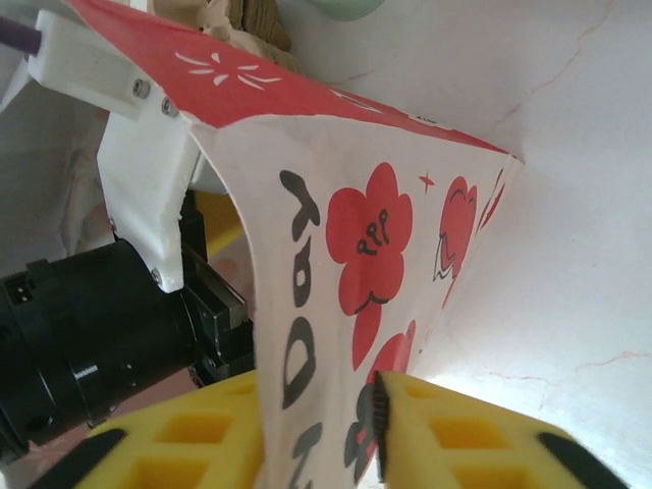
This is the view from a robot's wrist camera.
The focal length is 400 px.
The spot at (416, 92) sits 31.0 centimeters from the camera.
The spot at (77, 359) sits 12.1 centimeters from the camera.
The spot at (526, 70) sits 26.1 centimeters from the camera.
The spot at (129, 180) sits 12.7 centimeters from the camera.
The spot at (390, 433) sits 7.5 centimeters from the camera.
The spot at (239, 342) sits 13.5 centimeters from the camera.
